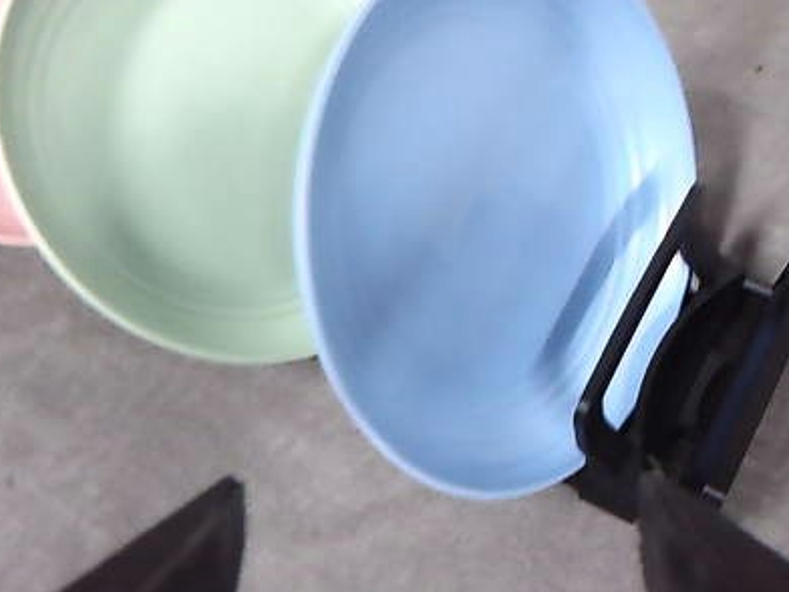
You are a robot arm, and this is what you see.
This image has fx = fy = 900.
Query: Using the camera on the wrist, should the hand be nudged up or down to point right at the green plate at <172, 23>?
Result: up
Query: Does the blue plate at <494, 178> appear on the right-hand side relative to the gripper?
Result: Yes
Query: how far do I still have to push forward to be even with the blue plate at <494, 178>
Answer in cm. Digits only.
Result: 23.2
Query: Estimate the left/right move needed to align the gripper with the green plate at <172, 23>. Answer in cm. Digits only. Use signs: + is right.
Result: -11.0
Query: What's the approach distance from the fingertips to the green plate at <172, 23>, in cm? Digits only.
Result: 28.9
